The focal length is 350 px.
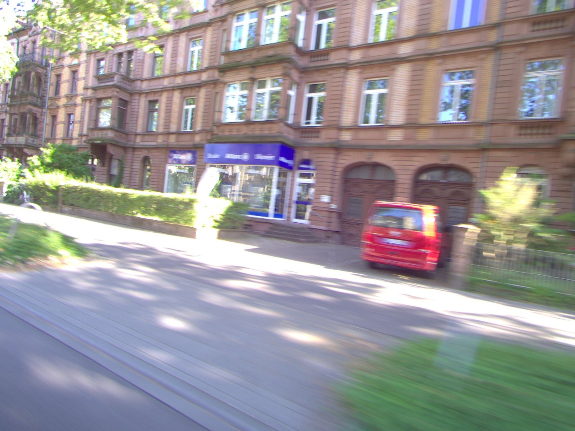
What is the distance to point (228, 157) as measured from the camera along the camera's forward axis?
18.7 metres

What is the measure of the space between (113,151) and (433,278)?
23.2 metres

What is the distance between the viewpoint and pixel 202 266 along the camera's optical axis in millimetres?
8001

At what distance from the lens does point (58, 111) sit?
31.6m

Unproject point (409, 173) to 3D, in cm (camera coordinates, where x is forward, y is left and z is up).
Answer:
(1536, -529, 175)

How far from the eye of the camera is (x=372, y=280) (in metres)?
8.56

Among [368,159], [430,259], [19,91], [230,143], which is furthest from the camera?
[19,91]

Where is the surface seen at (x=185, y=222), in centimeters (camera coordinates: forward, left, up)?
(1374, 393, -26)

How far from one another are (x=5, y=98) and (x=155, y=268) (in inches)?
1672

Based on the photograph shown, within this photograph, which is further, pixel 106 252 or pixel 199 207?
pixel 199 207

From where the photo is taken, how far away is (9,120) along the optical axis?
119 feet

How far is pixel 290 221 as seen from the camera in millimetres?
18036

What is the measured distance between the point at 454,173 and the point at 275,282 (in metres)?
15.1

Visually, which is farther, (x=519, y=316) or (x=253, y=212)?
(x=253, y=212)

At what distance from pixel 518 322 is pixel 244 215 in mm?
11203

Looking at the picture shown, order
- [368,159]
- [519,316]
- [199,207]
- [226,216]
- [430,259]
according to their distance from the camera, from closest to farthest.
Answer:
[519,316], [430,259], [199,207], [226,216], [368,159]

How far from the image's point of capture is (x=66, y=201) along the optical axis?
18464mm

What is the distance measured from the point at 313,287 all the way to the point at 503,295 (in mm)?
4507

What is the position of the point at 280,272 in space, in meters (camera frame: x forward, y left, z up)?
(8.37, 0.17, -1.29)

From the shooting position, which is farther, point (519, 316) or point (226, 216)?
point (226, 216)

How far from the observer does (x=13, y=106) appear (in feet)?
109

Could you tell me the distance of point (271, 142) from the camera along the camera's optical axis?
1745cm

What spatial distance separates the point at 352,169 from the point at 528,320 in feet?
39.7
